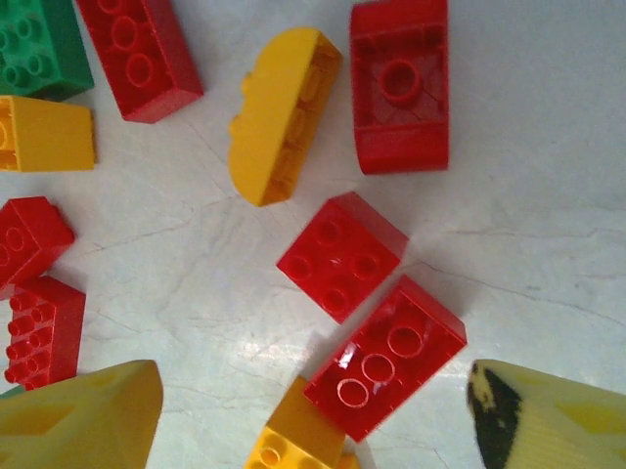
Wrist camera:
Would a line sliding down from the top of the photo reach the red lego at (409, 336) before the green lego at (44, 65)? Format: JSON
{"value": "no"}
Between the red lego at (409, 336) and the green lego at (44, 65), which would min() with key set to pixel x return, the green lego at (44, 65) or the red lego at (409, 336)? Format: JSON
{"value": "the green lego"}
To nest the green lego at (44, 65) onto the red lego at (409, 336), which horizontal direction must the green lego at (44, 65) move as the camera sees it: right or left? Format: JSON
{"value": "right"}
